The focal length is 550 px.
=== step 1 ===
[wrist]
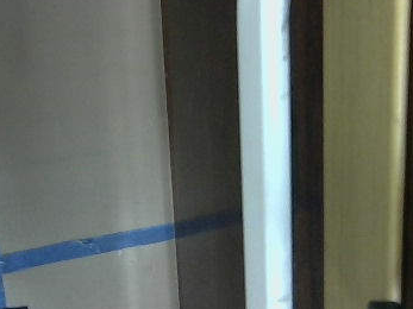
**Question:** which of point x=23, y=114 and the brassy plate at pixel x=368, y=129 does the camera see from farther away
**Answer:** point x=23, y=114

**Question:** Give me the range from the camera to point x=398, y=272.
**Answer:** about 0.148 m

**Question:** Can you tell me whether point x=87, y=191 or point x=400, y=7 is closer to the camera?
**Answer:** point x=400, y=7

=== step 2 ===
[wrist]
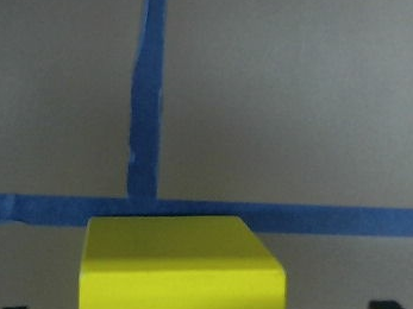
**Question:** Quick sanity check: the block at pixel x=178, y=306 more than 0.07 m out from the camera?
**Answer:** yes

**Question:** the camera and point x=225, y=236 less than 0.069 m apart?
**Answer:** no

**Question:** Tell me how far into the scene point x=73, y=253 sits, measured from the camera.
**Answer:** about 0.184 m

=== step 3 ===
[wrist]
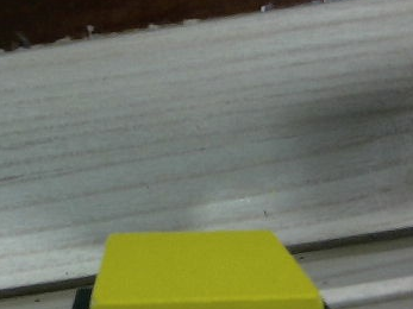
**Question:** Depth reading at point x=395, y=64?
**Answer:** about 0.254 m

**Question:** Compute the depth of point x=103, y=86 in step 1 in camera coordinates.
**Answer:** about 0.275 m

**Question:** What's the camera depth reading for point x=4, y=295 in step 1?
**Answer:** about 0.279 m

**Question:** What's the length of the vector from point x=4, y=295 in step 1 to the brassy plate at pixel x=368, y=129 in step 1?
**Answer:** about 0.212 m

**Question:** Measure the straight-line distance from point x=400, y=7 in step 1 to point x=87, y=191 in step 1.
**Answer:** about 0.196 m

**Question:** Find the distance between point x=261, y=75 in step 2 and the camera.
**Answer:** about 0.185 m

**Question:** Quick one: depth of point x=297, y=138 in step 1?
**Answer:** about 0.169 m

